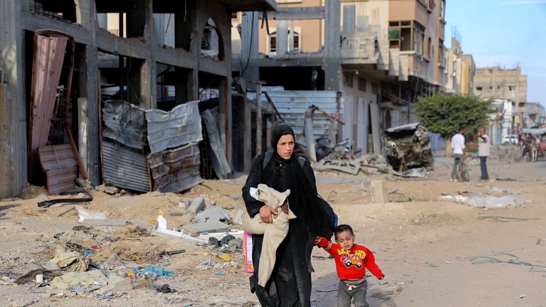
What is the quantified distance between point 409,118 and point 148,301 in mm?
36855

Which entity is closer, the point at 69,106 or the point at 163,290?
the point at 163,290

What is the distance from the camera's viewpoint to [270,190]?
11.8ft

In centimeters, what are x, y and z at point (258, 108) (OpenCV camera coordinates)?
(-52, -158, 1905)

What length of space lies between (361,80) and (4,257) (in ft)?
82.9

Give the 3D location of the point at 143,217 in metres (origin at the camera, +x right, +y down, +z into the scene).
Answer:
(-2.26, 1.11, 9.50)

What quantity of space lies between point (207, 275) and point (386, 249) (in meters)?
2.99

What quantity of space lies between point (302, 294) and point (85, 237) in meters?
4.74

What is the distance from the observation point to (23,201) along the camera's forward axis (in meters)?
9.18

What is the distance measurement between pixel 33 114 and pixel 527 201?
984 centimetres

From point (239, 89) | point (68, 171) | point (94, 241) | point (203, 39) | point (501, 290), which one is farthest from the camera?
point (203, 39)

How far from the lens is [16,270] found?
5863mm

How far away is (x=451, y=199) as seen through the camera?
12.4 metres

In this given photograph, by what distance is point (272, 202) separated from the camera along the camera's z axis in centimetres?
357

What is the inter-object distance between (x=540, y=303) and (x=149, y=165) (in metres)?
9.50

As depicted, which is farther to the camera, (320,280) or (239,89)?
(239,89)

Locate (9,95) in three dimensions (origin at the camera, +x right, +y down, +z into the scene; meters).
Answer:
(-4.42, -0.97, 9.14)

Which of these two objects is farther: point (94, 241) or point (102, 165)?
point (102, 165)

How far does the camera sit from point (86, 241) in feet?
24.3

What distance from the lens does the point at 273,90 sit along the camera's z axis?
2438cm

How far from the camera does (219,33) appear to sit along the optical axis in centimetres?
1772

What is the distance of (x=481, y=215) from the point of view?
34.0ft

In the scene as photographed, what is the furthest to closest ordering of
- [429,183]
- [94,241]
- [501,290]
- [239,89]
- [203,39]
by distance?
1. [203,39]
2. [239,89]
3. [429,183]
4. [94,241]
5. [501,290]
